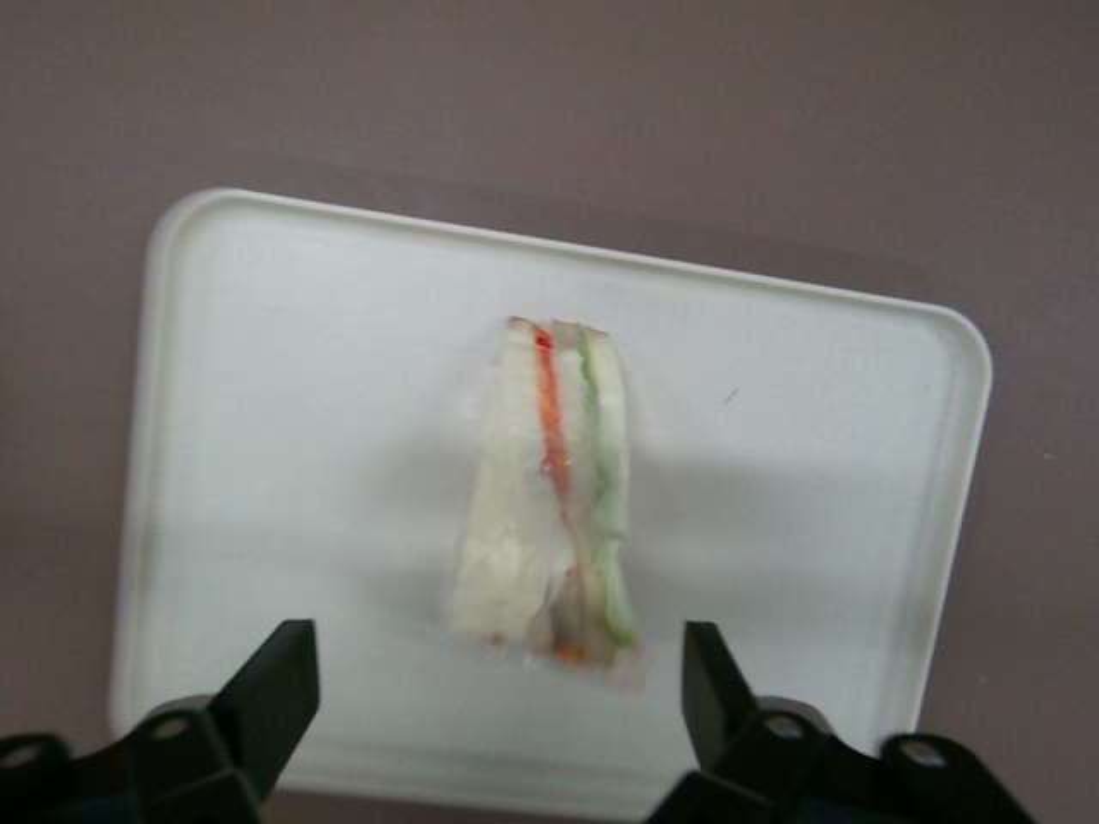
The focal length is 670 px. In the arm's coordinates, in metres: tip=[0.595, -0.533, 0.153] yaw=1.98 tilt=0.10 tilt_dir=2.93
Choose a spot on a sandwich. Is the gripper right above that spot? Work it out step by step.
Sandwich: pixel (553, 505)
Going straight down, the gripper lands at: (507, 510)
Gap right in the image ≈ 0.021 m
Gap up in the image ≈ 0.002 m
Image right, in the arm's axes = (cos(yaw), sin(yaw)) = (cos(1.98), sin(1.98)) = (-0.398, 0.917)
Image up, in the arm's axes = (-sin(yaw), cos(yaw)) = (-0.917, -0.398)
Move = gap right × image right + gap up × image up = 0.021 × (-0.398, 0.917) + 0.002 × (-0.917, -0.398) = (-0.010, 0.018) m
Target = tip + move = (0.595, -0.533) + (-0.010, 0.018) = (0.585, -0.515) m
Length of the move = √((-0.010)² + 0.018²) = 0.021 m
Lined up (within 0.02 m)? 0.021 ≥ 0.02, so no
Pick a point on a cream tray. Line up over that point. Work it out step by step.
Cream tray: pixel (311, 431)
Going straight down, the gripper lands at: (507, 510)
Gap right in the image ≈ -0.086 m
Gap up in the image ≈ 0.038 m
Image right, in the arm's axes = (cos(yaw), sin(yaw)) = (cos(1.98), sin(1.98)) = (-0.398, 0.917)
Image up, in the arm's axes = (-sin(yaw), cos(yaw)) = (-0.917, -0.398)
Move = gap right × image right + gap up × image up = -0.086 × (-0.398, 0.917) + 0.038 × (-0.917, -0.398) = (-0.001, -0.094) m
Target = tip + move = (0.595, -0.533) + (-0.001, -0.094) = (0.594, -0.627) m
Length of the move = √((-0.001)² + (-0.094)²) = 0.094 m
Lined up before moving (within 0.02 m)? 0.094 ≥ 0.02, so no
